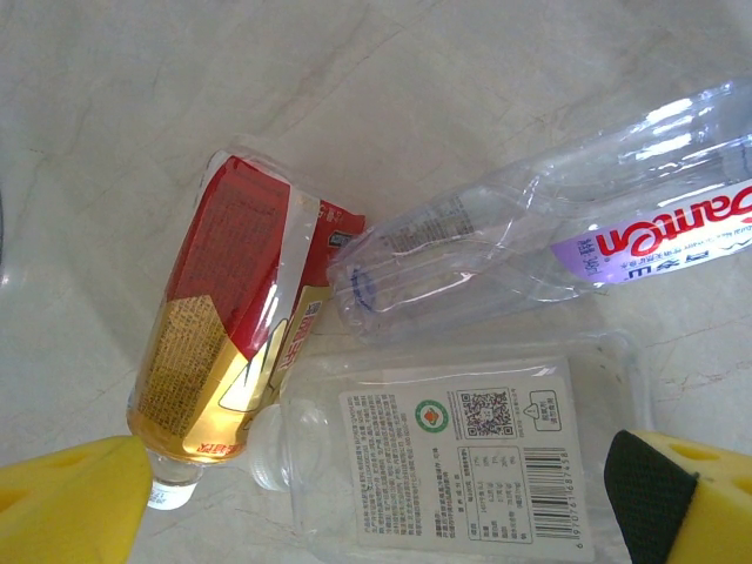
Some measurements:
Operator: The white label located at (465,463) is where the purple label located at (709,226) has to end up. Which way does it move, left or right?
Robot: left
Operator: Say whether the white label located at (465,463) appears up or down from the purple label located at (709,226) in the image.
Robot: down
